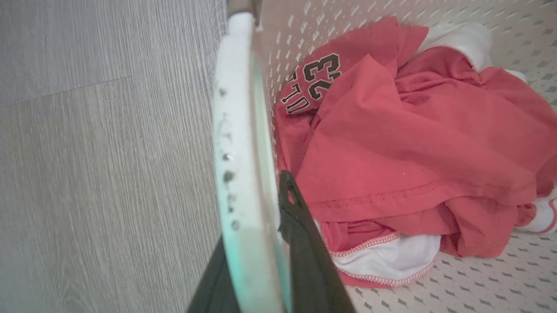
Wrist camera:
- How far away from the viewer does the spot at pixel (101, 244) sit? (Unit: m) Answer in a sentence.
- The camera is separated from the spot at pixel (101, 244) by 0.219 m.
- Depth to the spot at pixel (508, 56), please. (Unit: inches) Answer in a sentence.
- In camera coordinates, the spot at pixel (508, 56) has a depth of 7.4 in.
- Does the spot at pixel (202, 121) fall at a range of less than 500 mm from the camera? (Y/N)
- Y
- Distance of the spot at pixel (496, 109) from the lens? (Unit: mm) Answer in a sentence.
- The spot at pixel (496, 109) sits 163 mm from the camera.
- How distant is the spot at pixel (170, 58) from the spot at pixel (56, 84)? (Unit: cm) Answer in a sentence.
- As the crow flies, the spot at pixel (56, 84) to the spot at pixel (170, 58) is 13.4 cm.
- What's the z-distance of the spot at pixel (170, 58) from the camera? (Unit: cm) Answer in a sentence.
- Relative to the camera, the spot at pixel (170, 58) sits at a depth of 23.0 cm.
